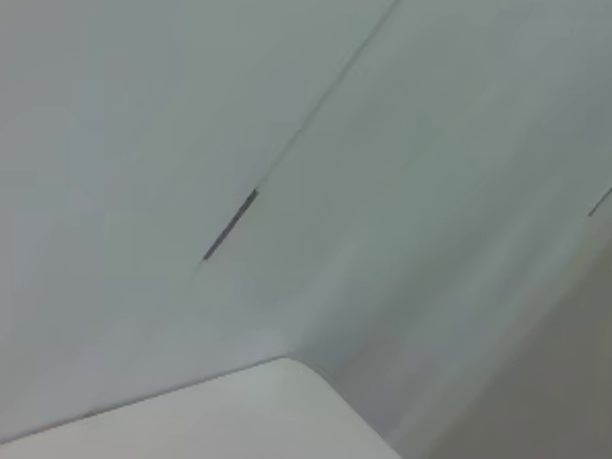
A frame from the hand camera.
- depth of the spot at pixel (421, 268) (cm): 92
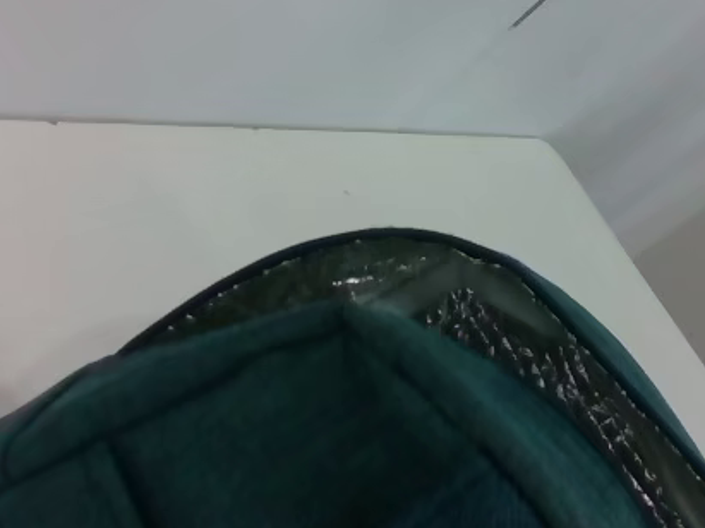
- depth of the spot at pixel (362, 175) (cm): 63
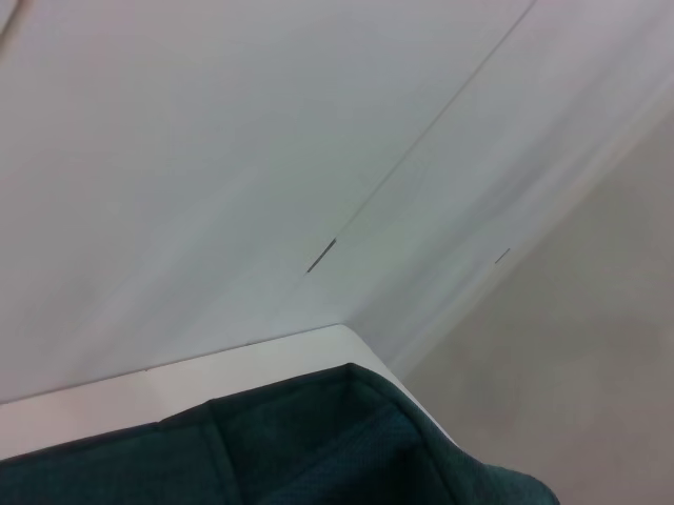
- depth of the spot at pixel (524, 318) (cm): 157
